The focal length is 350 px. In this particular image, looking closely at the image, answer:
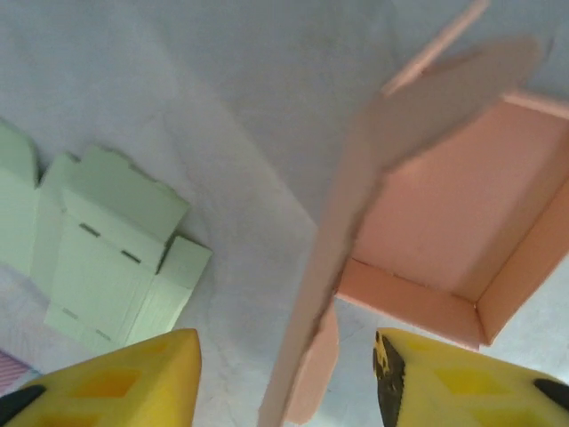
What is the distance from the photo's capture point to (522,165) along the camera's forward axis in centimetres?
20.6

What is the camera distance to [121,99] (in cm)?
26.9

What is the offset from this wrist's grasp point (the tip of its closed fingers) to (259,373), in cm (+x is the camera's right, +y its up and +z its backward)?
(-2.5, -13.9, -28.9)

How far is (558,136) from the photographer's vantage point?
7.60 inches

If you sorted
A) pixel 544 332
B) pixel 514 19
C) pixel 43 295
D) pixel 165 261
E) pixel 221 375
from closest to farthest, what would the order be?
1. pixel 514 19
2. pixel 544 332
3. pixel 165 261
4. pixel 221 375
5. pixel 43 295

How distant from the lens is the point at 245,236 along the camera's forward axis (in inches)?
11.65

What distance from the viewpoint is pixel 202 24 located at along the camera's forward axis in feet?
0.73

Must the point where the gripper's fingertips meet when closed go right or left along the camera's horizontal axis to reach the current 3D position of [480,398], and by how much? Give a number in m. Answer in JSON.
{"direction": "right", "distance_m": 0.032}

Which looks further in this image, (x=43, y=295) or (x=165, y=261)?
(x=43, y=295)

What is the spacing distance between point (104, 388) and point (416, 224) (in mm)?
219

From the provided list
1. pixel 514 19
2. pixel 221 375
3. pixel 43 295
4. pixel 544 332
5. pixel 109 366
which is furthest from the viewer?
pixel 43 295

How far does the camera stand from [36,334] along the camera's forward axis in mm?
505

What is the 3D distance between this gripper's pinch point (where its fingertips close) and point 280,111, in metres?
0.18

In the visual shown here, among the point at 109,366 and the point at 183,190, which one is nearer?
the point at 109,366

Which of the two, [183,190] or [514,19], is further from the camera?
[183,190]

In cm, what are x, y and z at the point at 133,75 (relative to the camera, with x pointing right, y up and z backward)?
(-10.8, 10.3, -25.5)

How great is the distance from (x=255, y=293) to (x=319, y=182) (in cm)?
13.1

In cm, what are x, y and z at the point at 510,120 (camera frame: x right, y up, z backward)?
(13.1, 5.3, -19.7)

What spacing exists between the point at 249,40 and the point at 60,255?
0.29 m

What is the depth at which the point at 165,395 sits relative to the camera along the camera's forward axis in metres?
0.07

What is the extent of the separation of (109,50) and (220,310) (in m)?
0.25

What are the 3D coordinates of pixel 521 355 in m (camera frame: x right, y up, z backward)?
(0.187, -0.109, -0.269)

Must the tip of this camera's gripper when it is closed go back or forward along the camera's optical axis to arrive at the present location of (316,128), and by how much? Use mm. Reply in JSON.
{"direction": "forward", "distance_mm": 140}

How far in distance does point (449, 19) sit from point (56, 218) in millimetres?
356

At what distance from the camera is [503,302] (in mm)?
224

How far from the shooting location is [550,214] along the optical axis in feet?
0.68
